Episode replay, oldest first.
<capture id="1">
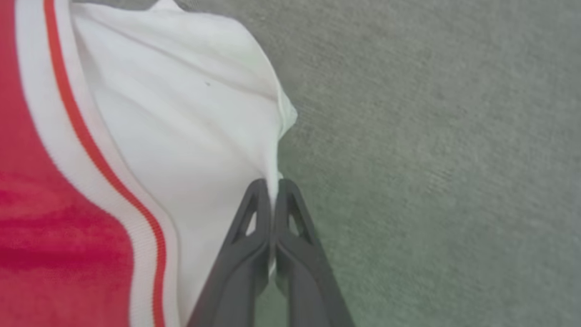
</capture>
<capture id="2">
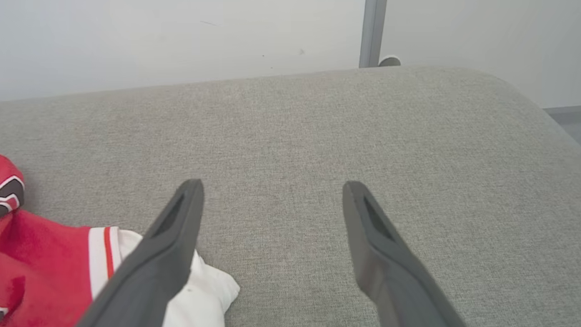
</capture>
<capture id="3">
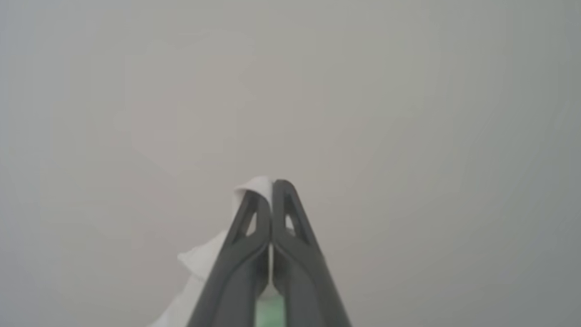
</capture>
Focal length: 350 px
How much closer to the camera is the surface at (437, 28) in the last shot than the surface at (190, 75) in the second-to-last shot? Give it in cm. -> 19.7 cm
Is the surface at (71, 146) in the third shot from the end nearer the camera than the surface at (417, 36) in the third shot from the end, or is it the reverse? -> the surface at (71, 146) in the third shot from the end
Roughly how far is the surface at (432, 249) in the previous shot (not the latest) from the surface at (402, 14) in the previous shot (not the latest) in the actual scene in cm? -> 50.9 cm
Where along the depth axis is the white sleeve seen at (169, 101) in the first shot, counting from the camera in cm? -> 12.6 cm
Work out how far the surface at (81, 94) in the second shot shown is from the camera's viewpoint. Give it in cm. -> 41.5 cm
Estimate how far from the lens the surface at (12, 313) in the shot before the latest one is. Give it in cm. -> 20.0 cm
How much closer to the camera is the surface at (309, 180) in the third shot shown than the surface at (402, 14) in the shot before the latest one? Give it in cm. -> 16.9 cm
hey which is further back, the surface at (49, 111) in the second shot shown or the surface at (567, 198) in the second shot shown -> the surface at (49, 111) in the second shot shown
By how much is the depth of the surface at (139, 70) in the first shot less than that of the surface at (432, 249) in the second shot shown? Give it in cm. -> 12.7 cm
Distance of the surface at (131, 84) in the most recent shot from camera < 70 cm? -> yes
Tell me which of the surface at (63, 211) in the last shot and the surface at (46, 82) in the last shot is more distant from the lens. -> the surface at (63, 211) in the last shot
